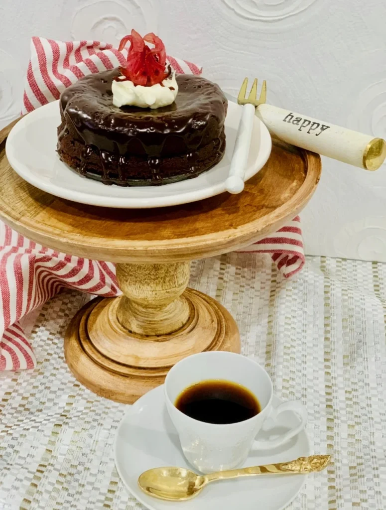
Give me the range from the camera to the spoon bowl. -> ~489 millimetres
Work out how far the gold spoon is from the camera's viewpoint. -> ~489 millimetres
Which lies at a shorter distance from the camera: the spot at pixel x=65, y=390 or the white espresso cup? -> the white espresso cup
